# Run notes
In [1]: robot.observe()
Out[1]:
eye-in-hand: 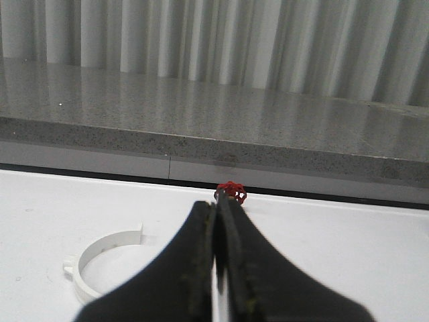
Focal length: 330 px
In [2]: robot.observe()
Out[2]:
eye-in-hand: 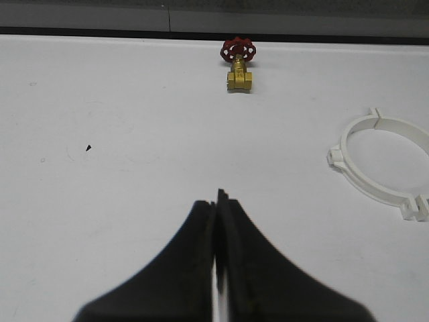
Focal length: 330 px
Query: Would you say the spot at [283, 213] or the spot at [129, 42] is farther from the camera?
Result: The spot at [129, 42].
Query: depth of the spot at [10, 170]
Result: 37.5 centimetres.
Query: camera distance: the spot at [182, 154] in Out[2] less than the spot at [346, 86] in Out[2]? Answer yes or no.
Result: Yes.
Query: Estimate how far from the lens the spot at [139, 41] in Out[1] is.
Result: 104.4 centimetres.
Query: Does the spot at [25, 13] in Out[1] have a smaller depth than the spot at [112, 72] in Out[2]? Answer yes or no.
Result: No.
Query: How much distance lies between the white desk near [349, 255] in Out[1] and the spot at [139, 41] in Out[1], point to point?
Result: 86.6 centimetres.
